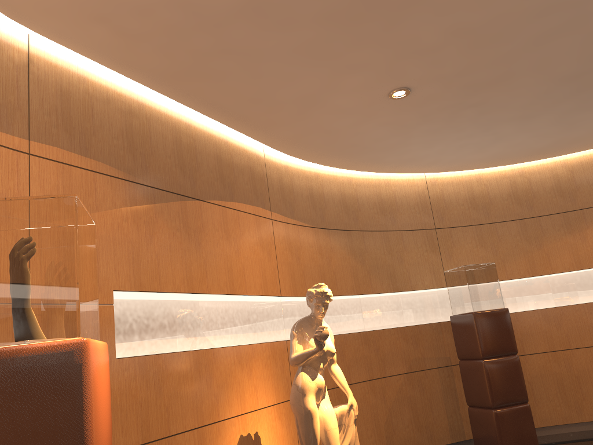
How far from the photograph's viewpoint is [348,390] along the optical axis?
3980 mm

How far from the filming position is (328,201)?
229 inches

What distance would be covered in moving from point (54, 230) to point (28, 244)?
0.09 meters

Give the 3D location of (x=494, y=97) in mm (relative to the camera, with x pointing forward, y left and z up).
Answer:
(4592, -1768, 1121)

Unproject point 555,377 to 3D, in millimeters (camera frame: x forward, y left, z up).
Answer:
(6159, -3101, -1858)

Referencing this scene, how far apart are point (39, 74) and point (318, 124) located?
7.83ft

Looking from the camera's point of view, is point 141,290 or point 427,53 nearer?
point 141,290

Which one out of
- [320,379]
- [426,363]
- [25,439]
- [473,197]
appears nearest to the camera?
[25,439]

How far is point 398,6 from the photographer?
314cm

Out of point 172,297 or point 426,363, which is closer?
point 172,297

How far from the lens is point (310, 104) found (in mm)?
4265

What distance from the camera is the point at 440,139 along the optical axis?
5452 mm

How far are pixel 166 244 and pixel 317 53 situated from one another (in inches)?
66.9

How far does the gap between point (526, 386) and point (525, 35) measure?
428cm

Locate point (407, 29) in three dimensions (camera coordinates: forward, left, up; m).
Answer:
(3.40, -0.73, 1.27)

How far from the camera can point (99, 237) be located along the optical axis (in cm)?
314

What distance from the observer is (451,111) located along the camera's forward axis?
4783 mm

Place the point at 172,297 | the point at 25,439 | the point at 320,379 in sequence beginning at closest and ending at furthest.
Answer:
the point at 25,439, the point at 172,297, the point at 320,379

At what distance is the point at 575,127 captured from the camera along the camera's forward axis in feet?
18.5

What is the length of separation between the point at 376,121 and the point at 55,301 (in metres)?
3.64

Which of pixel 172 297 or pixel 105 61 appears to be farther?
pixel 172 297

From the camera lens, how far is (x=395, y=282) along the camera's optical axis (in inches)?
240

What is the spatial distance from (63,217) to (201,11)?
1.70 meters
